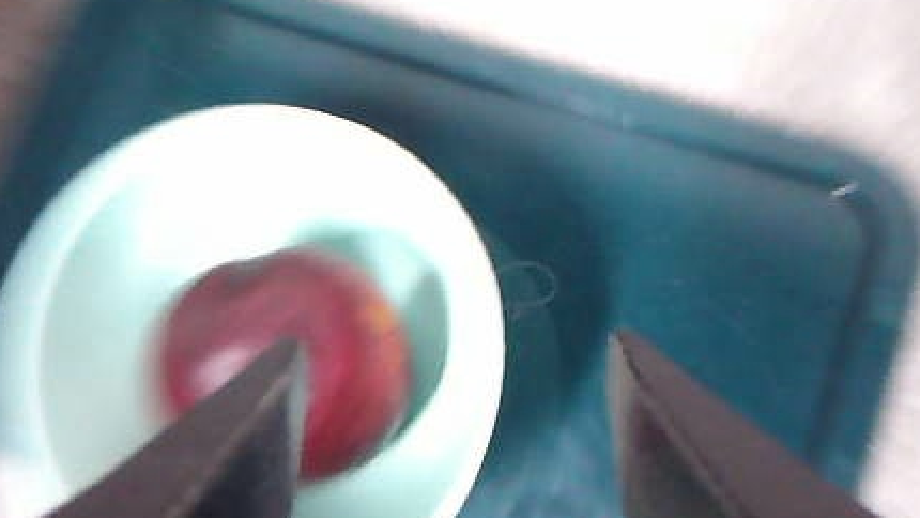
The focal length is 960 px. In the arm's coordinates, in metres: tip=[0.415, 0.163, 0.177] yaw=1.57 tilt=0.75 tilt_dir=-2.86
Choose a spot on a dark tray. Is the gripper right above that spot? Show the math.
Dark tray: at (745, 245)
Spot straight below the gripper: (586, 431)
Offset right in the image ≈ 0.045 m
Offset up in the image ≈ 0.048 m
Image right, in the arm's axes = (cos(yaw), sin(yaw)) = (cos(1.57), sin(1.57)) = (0.001, 1.000)
Image up, in the arm's axes = (-sin(yaw), cos(yaw)) = (-1.000, 0.001)
Move = offset right × image right + offset up × image up = 0.045 × (0.001, 1.000) + 0.048 × (-1.000, 0.001) = (-0.048, 0.045) m
Target = tip + move = (0.415, 0.163) + (-0.048, 0.045) = (0.367, 0.208) m
Distance to move = √((-0.048)² + 0.045²) = 0.066 m
Lined up (within 0.02 m)? 0.066 ≥ 0.02, so no
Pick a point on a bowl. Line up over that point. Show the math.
Bowl: at (212, 187)
Spot straight below the gripper: (586, 431)
Offset right in the image ≈ -0.093 m
Offset up in the image ≈ 0.060 m
Image right, in the arm's axes = (cos(yaw), sin(yaw)) = (cos(1.57), sin(1.57)) = (0.001, 1.000)
Image up, in the arm's axes = (-sin(yaw), cos(yaw)) = (-1.000, 0.001)
Move = offset right × image right + offset up × image up = -0.093 × (0.001, 1.000) + 0.060 × (-1.000, 0.001) = (-0.060, -0.093) m
Target = tip + move = (0.415, 0.163) + (-0.060, -0.093) = (0.355, 0.070) m
Distance to move = √((-0.060)² + (-0.093)²) = 0.111 m
Lined up before the move (within 0.02 m)? 0.111 ≥ 0.02, so no
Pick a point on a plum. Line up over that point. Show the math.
Plum: at (298, 294)
Spot straight below the gripper: (586, 431)
Offset right in the image ≈ -0.060 m
Offset up in the image ≈ 0.027 m
Image right, in the arm's axes = (cos(yaw), sin(yaw)) = (cos(1.57), sin(1.57)) = (0.001, 1.000)
Image up, in the arm's axes = (-sin(yaw), cos(yaw)) = (-1.000, 0.001)
Move = offset right × image right + offset up × image up = -0.060 × (0.001, 1.000) + 0.027 × (-1.000, 0.001) = (-0.027, -0.060) m
Target = tip + move = (0.415, 0.163) + (-0.027, -0.060) = (0.388, 0.103) m
Distance to move = √((-0.027)² + (-0.060)²) = 0.066 m
Lined up before the move (within 0.02 m)? 0.066 ≥ 0.02, so no
